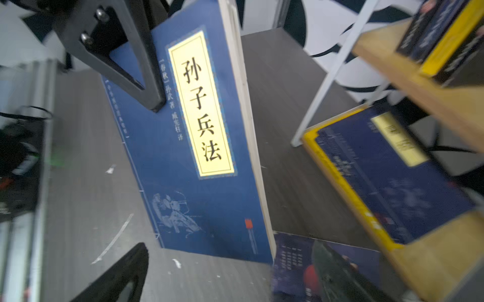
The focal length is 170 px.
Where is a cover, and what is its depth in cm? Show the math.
Pixel: (199, 156)
Edges: (161, 24), (203, 253)
Size in pixels = √((203 − 161)² + (253 − 24)²) = 233 px
Physical size ≈ 18.6 cm
Distance from the camera = focal length × physical size ÷ size in pixels = 170 × 18.6 ÷ 233 = 13.6 cm
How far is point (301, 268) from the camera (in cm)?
25.3
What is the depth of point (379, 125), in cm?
29.6
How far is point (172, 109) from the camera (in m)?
0.134
